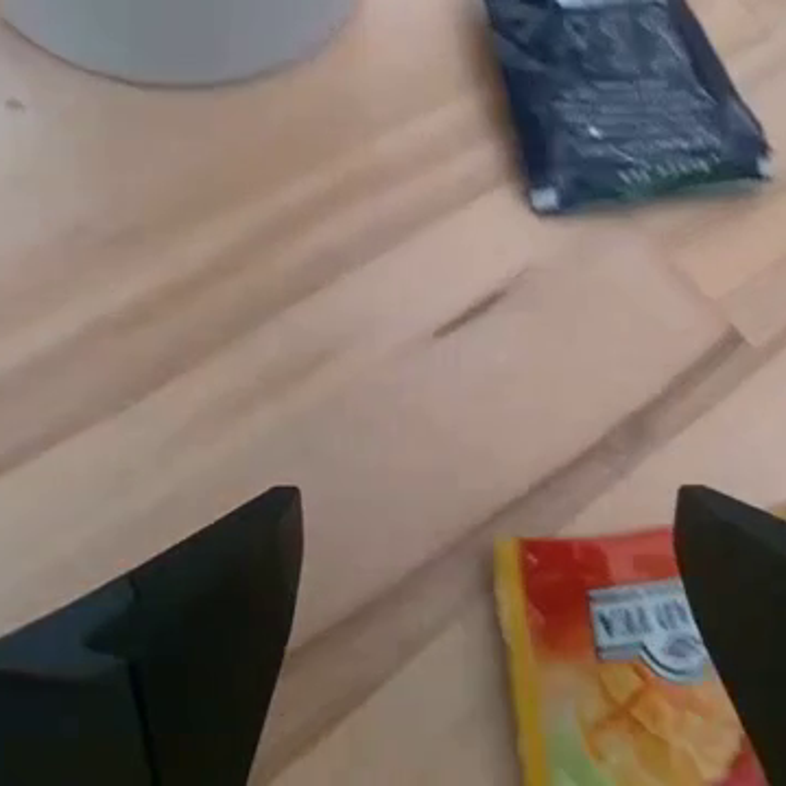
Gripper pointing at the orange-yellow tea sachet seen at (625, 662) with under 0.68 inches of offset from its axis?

No

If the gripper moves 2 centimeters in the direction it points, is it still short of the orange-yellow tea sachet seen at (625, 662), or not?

No

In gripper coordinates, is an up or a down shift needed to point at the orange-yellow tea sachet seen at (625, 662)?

Down

